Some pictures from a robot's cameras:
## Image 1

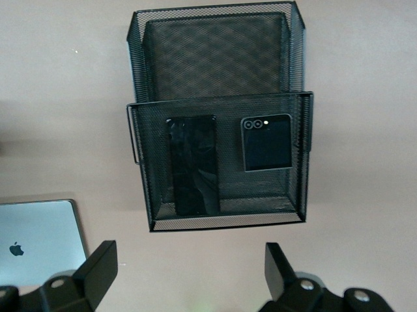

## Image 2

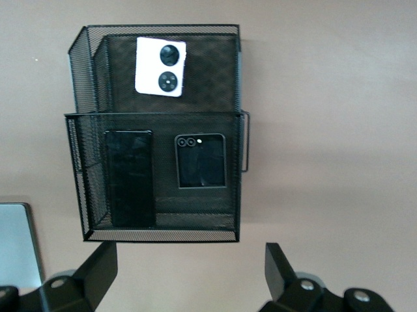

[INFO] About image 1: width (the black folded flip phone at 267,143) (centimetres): 7.0
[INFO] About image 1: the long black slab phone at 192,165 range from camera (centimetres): 37.7
